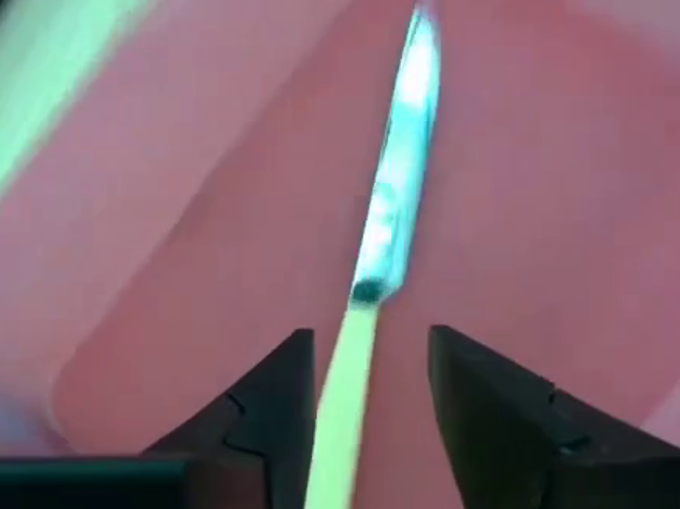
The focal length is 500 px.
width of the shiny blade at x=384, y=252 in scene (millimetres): 15
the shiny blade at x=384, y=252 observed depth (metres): 0.160
